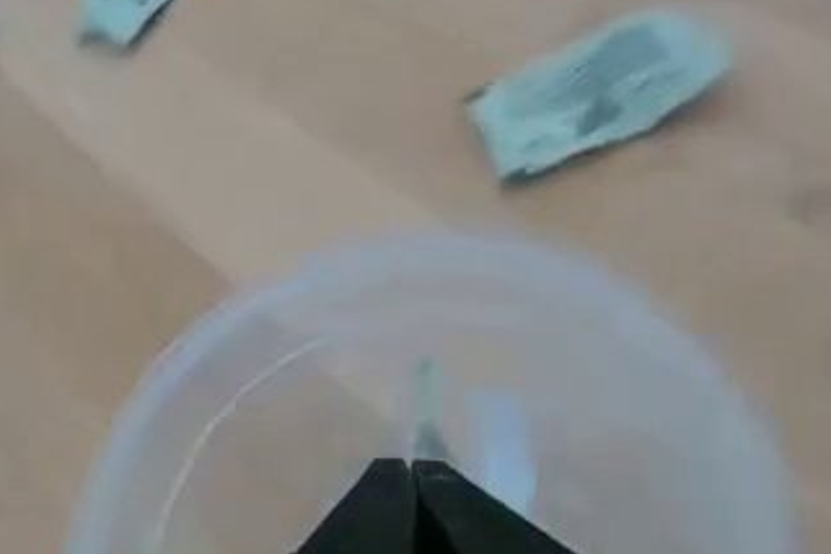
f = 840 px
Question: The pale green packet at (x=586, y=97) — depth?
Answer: About 20.7 cm

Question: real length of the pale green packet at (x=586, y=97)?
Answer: About 6.1 cm

